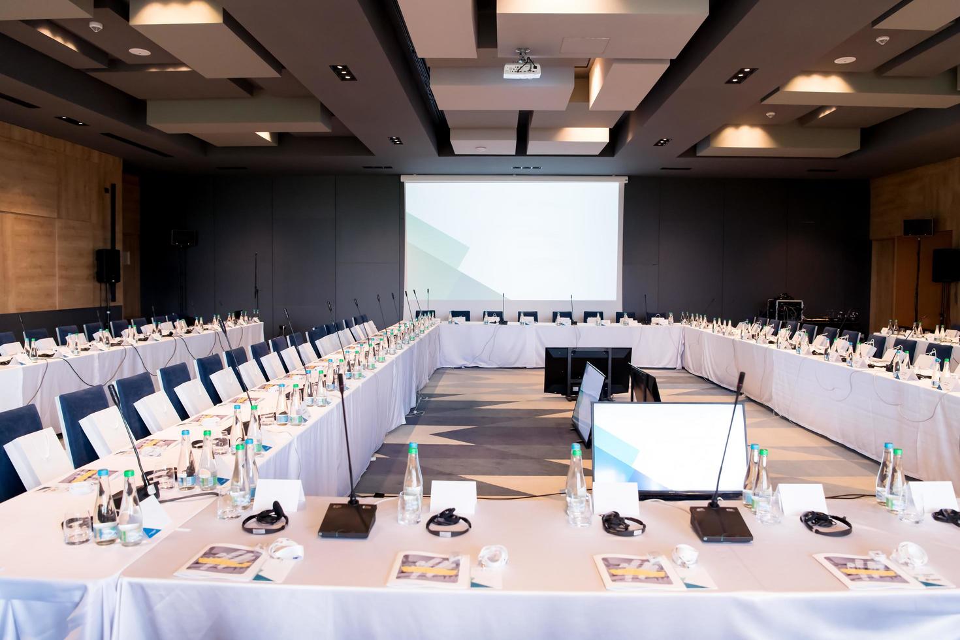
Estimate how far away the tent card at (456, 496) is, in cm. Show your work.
Opposite edges: (430, 499), (477, 499)
Actual size across the line of sight ≈ 14.8 cm
Size in the image = 477 - 430 = 47 px
Focal length ≈ 620 px
Distance = focal length × actual size / size in the image = 620 × 14.8 / 47 = 195.2 cm
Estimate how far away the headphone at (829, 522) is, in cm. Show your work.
Opposite edges: (799, 519), (852, 529)
Actual size across the line of sight ≈ 16.2 cm
Size in the image = √((852 - 799)² + (529 - 519)²) = 54 px
Distance = focal length × actual size / size in the image = 620 × 16.2 / 54 = 186.0 cm
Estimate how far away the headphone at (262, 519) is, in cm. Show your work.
Opposite edges: (244, 531), (283, 509)
Actual size across the line of sight ≈ 13.1 cm
Size in the image = √((283 - 244)² + (531 - 509)²) = 45 px
Distance = focal length × actual size / size in the image = 620 × 13.1 / 45 = 180.5 cm
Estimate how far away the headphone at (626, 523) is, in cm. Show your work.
Opposite edges: (601, 516), (645, 531)
Actual size across the line of sight ≈ 13.7 cm
Size in the image = √((645 - 601)² + (531 - 516)²) = 46 px
Distance = focal length × actual size / size in the image = 620 × 13.7 / 46 = 184.7 cm
